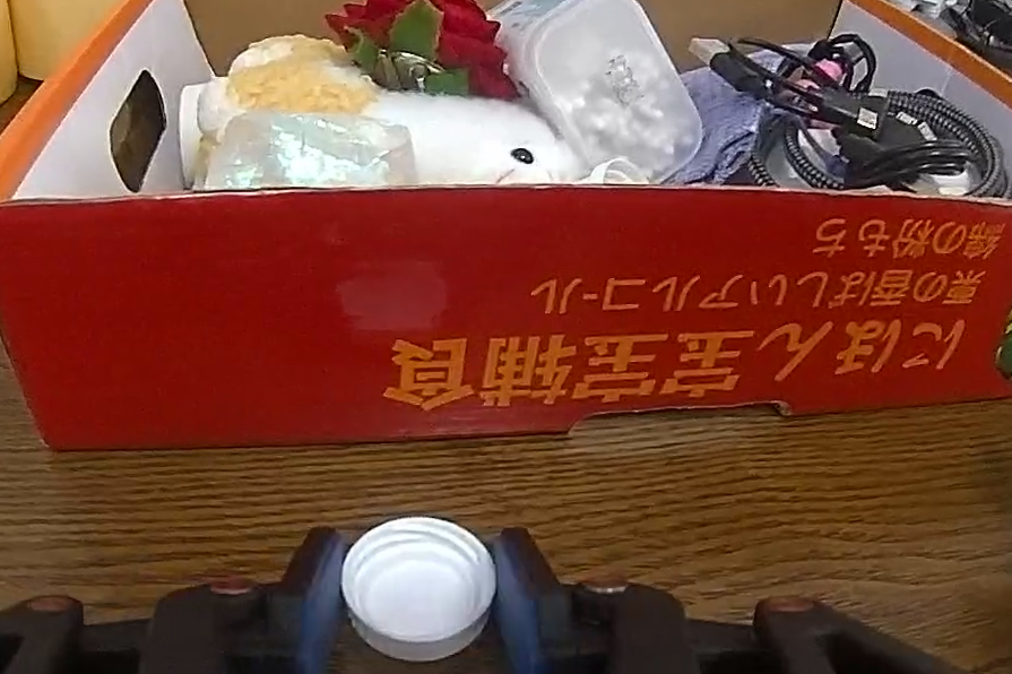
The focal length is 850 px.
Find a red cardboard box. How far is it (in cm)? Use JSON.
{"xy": [542, 312], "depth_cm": 18.0}
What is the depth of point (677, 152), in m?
0.252
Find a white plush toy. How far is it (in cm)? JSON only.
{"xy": [496, 148], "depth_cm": 23.7}
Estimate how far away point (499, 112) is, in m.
0.245
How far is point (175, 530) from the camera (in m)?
0.182
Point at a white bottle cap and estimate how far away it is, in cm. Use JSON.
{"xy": [417, 597], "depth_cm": 13.9}
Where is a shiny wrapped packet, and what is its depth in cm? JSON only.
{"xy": [304, 154], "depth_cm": 18.8}
